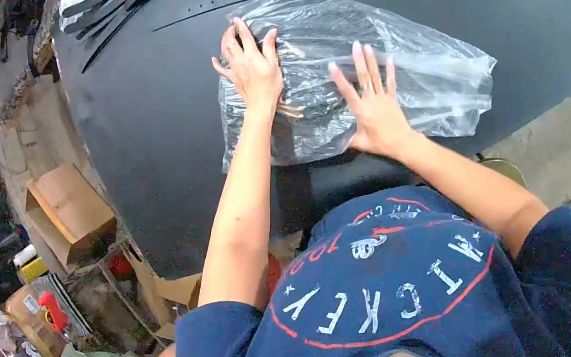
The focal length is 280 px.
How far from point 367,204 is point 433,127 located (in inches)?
6.91

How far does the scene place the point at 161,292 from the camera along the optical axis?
1.355 metres

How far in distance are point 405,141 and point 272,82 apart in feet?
0.688

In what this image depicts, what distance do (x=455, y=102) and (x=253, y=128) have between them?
32.9 cm

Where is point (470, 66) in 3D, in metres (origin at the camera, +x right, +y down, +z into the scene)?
(0.303, -0.179, 0.361)

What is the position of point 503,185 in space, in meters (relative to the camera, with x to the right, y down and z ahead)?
(0.293, 0.018, 0.296)

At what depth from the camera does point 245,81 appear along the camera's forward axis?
39.6 cm

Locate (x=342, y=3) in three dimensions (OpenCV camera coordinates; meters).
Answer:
(0.086, -0.271, 0.367)

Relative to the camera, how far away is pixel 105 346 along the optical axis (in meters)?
0.968

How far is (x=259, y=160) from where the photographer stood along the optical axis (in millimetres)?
387

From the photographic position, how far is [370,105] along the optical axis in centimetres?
38.4

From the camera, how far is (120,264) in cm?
133.5

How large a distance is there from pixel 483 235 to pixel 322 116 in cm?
28.8

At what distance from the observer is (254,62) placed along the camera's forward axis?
38.5cm

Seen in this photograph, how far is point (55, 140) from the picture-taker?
124.6cm

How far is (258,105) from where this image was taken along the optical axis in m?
0.387

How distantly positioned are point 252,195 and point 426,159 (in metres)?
0.242
